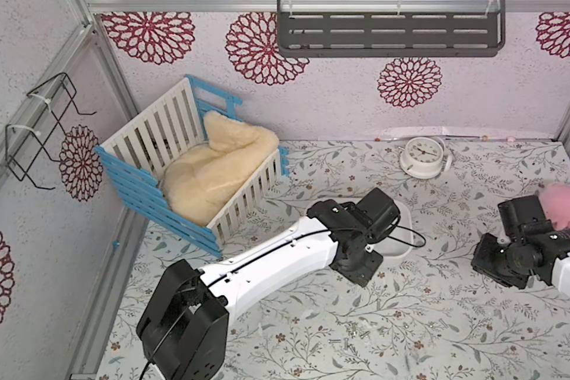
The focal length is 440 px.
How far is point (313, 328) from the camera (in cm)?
90.1
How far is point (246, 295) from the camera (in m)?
0.490
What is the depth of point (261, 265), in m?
0.515
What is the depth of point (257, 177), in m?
1.043
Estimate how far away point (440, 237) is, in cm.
104.1
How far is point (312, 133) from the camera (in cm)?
126.0
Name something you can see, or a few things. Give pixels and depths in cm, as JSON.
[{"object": "cream plush cloth", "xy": [233, 147], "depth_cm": 111.8}, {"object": "white alarm clock", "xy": [423, 157], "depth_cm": 115.0}]
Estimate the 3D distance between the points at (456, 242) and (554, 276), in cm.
44.0
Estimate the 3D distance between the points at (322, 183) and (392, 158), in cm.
21.0
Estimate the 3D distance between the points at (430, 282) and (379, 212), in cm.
38.0
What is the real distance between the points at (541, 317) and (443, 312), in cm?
20.3
